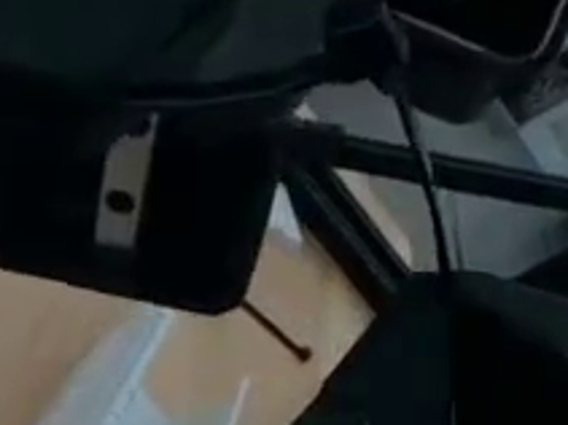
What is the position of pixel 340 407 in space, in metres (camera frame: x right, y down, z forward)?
(0.005, 0.016, 0.072)

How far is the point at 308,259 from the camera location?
624 mm

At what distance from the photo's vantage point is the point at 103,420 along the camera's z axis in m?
0.326

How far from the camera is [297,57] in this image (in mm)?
144

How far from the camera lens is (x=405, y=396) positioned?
73mm

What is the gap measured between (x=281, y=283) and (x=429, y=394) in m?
0.497

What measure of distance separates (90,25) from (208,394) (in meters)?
0.361

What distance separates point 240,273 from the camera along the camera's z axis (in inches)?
7.81

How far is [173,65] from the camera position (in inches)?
3.87

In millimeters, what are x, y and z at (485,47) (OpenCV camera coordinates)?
(42, -34, 176)

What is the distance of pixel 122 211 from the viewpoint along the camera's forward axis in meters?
0.190

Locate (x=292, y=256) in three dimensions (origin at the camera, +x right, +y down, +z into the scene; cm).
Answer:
(0.7, 3.0, 60.3)

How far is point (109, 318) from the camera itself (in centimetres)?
40.4

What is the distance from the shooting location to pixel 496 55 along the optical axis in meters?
0.176

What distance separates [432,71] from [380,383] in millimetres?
118
